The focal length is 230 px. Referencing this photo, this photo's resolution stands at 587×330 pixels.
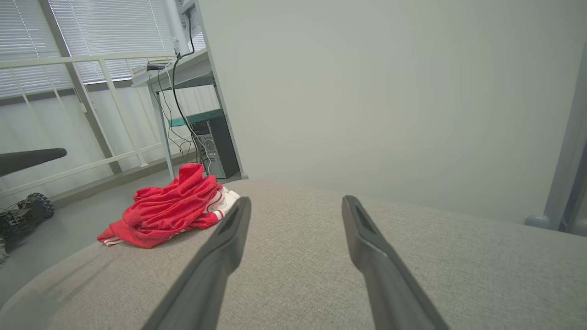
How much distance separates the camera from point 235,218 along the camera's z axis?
0.298 ft

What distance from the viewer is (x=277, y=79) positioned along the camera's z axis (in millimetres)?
725

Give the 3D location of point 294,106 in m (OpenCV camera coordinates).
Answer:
(0.005, -0.184, 0.721)

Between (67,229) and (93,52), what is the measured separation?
1375 millimetres

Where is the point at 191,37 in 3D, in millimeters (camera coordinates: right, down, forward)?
(-481, -599, 1057)

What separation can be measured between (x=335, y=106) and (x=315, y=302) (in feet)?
1.753

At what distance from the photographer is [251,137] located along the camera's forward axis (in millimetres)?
905

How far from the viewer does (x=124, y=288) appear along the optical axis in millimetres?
251

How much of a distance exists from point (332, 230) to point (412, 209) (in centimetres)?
13.3

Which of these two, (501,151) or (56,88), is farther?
(56,88)

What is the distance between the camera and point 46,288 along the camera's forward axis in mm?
287

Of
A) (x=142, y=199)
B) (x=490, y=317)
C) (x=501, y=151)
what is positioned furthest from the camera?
(x=501, y=151)

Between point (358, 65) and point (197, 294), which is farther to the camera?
point (358, 65)

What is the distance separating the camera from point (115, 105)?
75.06 inches

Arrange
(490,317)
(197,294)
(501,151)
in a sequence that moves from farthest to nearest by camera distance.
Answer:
(501,151) > (490,317) > (197,294)

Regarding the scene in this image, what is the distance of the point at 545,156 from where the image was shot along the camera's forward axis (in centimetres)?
40.0

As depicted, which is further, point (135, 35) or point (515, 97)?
point (135, 35)

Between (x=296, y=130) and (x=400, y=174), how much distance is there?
1.120 ft

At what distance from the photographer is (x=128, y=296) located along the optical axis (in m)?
0.239

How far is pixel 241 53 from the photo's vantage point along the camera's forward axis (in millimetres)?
778

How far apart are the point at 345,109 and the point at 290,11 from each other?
0.309m

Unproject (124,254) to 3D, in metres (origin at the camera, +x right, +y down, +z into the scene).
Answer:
(-0.244, 0.131, 0.322)

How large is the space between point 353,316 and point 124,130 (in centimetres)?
242.4
